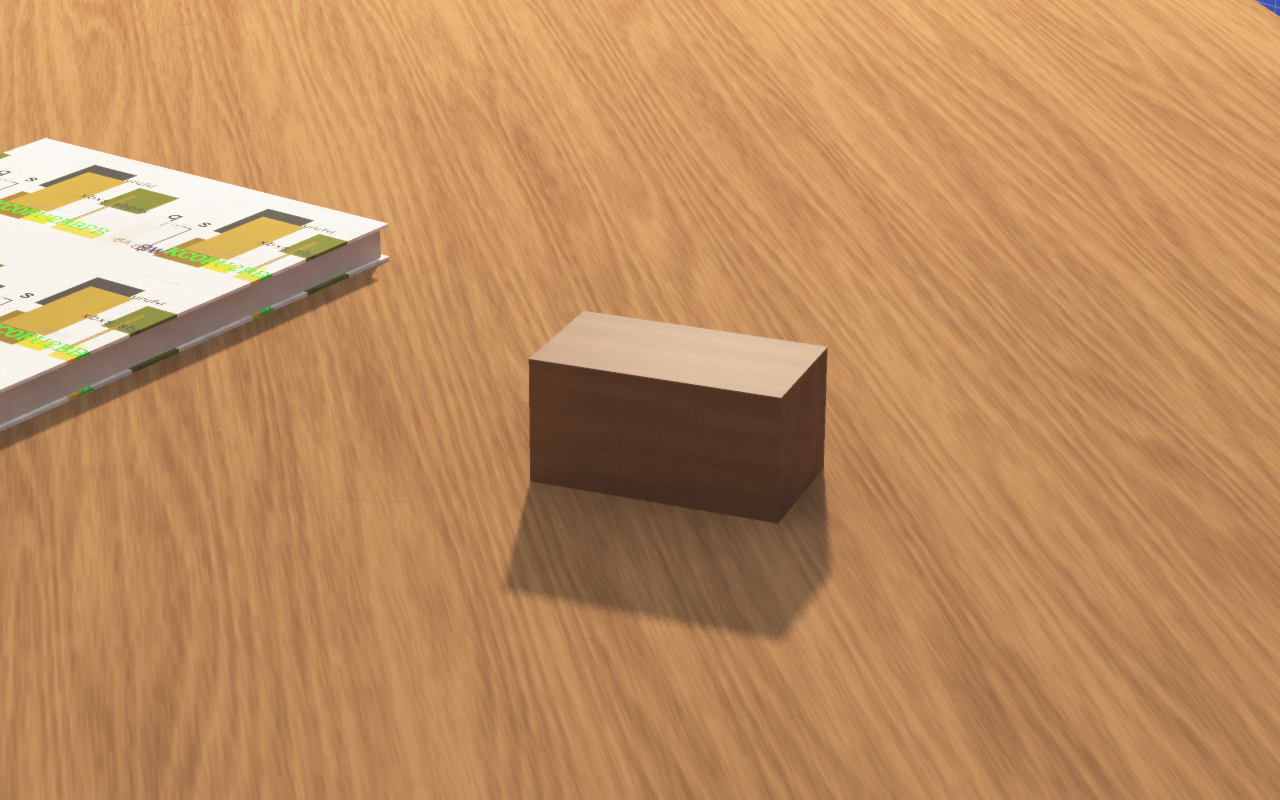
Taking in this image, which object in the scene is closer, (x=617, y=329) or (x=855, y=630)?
(x=855, y=630)

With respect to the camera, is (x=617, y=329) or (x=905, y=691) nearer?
(x=905, y=691)

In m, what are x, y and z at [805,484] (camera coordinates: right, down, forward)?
(0.041, 0.021, 0.718)

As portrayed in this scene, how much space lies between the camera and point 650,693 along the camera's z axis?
0.624 metres

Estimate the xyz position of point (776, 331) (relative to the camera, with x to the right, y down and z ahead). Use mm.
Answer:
(38, -19, 817)

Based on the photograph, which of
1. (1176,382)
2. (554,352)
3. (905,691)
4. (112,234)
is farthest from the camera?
(112,234)

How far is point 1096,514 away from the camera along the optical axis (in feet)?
2.320

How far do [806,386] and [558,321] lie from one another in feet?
0.439

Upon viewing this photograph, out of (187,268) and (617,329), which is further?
(187,268)

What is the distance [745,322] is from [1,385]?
0.207 m

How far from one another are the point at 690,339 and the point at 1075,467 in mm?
102

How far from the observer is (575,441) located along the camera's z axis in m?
0.714

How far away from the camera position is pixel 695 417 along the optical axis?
699mm

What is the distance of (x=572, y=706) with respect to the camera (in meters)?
0.618

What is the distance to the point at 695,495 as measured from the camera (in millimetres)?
707

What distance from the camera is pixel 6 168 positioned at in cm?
91.0

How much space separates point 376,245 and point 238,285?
0.061 m

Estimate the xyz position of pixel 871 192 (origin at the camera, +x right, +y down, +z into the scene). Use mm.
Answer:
(73, -66, 927)

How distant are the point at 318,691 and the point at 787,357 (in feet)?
0.507

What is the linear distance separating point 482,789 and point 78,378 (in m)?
0.234

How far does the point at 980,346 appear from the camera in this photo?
2.648ft

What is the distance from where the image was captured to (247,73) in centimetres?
104.6

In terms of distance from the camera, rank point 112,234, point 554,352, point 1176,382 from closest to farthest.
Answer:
1. point 554,352
2. point 1176,382
3. point 112,234
